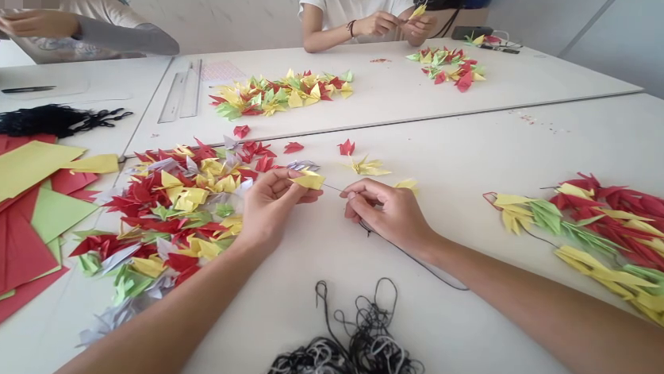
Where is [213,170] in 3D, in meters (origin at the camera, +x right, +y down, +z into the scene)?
(-0.192, -0.037, 0.405)

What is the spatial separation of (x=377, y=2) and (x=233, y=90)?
0.685 meters

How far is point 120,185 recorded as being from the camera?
0.399m

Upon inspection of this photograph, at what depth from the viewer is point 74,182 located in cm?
39.5

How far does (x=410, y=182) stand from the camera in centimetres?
38.7

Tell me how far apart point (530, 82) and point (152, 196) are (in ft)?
2.981

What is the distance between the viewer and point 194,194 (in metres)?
0.331

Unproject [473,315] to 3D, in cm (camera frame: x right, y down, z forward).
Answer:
(14.5, 17.1, 30.1)

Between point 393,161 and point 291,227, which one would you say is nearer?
point 291,227

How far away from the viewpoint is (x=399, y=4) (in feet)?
2.371

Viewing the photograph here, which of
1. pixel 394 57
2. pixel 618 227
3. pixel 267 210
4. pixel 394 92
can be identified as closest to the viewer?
pixel 267 210

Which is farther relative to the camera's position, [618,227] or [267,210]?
[618,227]

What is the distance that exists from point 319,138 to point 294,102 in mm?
149

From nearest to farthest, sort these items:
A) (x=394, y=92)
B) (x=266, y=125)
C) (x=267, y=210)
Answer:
(x=267, y=210)
(x=266, y=125)
(x=394, y=92)

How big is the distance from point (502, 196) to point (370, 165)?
0.668 ft

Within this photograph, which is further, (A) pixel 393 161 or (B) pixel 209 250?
(A) pixel 393 161

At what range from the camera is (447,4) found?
1.339m

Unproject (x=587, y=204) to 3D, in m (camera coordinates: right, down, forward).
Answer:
(0.350, 0.029, 0.363)

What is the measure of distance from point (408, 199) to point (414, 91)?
1.486 feet

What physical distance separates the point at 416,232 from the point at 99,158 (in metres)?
0.521

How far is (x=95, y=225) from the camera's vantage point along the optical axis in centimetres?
35.9

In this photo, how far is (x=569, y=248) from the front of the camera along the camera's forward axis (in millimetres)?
345

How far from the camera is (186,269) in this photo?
32.1cm
